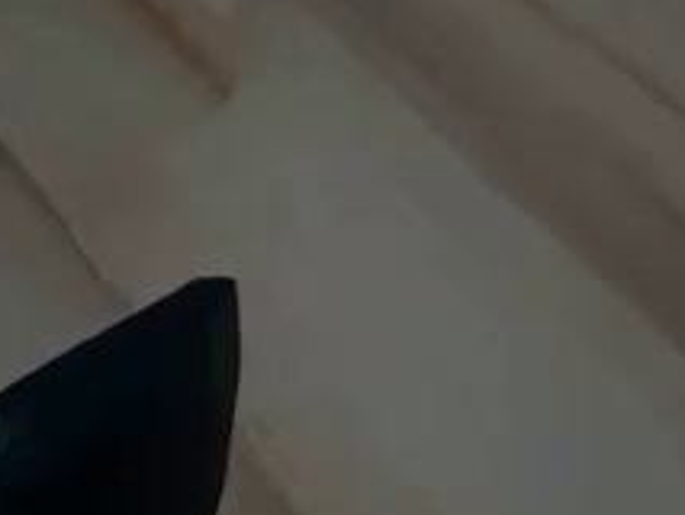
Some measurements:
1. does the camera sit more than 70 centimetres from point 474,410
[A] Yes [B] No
B
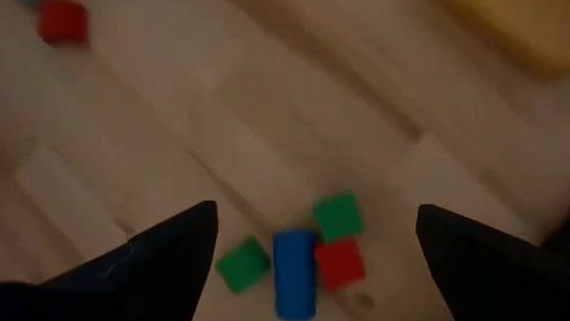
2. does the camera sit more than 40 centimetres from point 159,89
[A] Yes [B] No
B
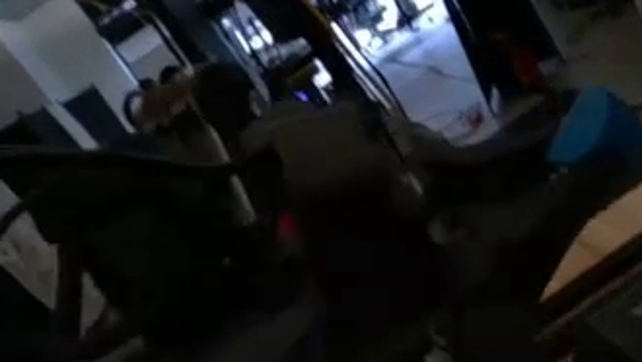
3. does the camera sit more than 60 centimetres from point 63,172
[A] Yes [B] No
B
